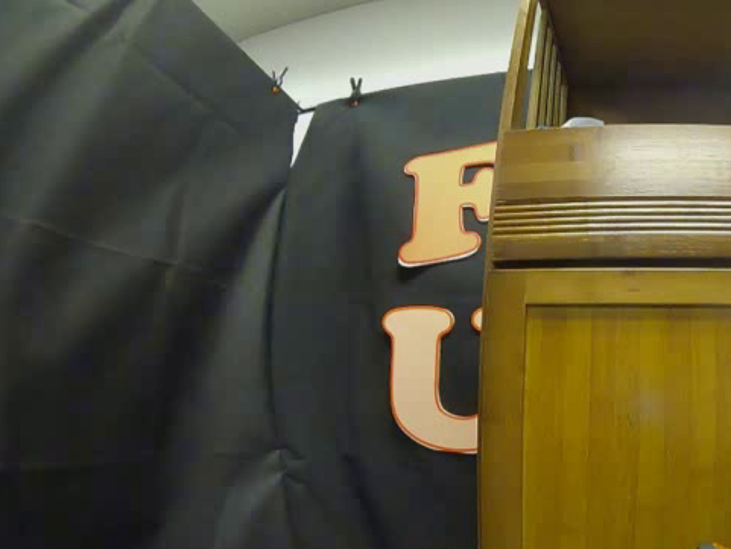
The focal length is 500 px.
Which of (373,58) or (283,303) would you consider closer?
(283,303)

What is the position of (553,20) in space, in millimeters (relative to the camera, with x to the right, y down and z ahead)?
(263, -510, 698)

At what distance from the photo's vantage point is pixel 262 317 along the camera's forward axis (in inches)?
40.77

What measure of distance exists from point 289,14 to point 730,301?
2.739 meters

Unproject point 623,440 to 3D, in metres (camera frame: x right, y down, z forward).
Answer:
(0.187, 0.142, 0.305)

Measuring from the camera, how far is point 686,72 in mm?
688

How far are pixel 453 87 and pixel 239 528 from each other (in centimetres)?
121.3

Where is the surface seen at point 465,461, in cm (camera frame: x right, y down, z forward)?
(17.3, 40.4, 85.5)

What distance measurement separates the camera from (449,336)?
91.2cm

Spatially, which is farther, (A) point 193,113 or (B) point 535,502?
(A) point 193,113

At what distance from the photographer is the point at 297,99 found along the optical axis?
4.579ft

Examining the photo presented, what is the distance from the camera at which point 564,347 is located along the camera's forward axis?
13.66 inches

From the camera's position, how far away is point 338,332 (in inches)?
42.14

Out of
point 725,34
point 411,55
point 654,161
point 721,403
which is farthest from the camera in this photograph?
point 411,55

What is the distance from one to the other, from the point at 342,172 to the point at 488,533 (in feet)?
3.330

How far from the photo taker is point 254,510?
86.3 centimetres

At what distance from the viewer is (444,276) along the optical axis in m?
0.961

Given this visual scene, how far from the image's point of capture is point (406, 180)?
1.091m

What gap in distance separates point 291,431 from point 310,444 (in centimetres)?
5.4

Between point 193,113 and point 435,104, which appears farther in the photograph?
point 435,104

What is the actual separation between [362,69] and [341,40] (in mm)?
399

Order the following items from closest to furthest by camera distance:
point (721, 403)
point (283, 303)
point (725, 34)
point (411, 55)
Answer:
1. point (721, 403)
2. point (725, 34)
3. point (283, 303)
4. point (411, 55)

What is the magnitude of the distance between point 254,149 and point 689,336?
1035mm
